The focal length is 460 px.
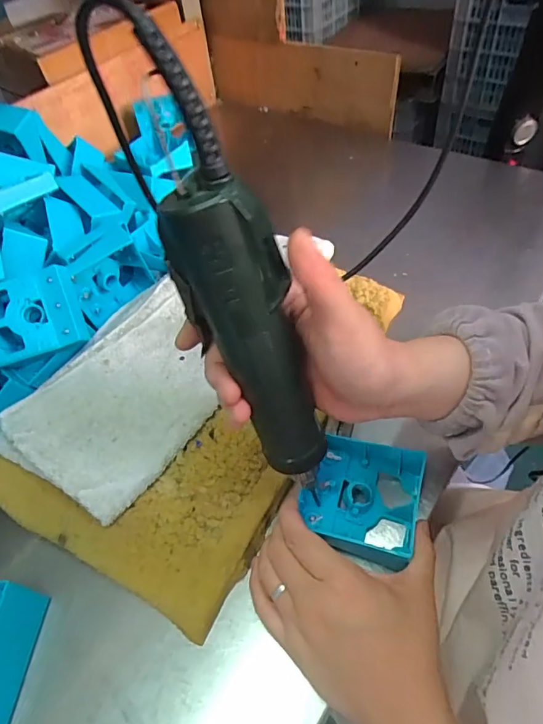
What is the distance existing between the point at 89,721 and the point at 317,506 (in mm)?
204

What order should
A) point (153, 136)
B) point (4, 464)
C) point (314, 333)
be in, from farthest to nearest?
point (153, 136) > point (4, 464) > point (314, 333)

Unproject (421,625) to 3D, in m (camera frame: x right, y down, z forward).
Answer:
(0.093, 0.164, 0.289)

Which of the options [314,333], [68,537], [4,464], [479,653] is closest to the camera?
[314,333]

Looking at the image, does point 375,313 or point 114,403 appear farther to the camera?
point 375,313

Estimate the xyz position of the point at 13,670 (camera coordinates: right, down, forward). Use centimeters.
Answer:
(-17.7, 21.2, 31.9)

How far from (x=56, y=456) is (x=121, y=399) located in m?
0.072

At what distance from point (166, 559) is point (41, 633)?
0.103 m

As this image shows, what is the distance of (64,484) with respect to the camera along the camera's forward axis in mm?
368

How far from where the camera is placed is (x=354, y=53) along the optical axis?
2.317 ft

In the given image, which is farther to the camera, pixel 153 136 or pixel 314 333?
pixel 153 136

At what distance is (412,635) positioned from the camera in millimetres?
282

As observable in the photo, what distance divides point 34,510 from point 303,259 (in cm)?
31.9

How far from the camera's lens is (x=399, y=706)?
0.264 m

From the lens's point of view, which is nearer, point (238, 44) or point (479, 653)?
point (479, 653)

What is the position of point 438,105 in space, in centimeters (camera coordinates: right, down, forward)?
(59.1, -91.0, 165.0)

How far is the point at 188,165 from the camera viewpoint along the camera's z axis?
0.748 m

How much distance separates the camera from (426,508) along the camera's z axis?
0.370 metres

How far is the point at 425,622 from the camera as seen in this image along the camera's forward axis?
29.1 centimetres

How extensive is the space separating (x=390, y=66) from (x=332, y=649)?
0.777 meters

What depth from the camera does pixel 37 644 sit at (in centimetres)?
33.3

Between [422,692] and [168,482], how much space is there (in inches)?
8.93

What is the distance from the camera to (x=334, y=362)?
0.243 metres
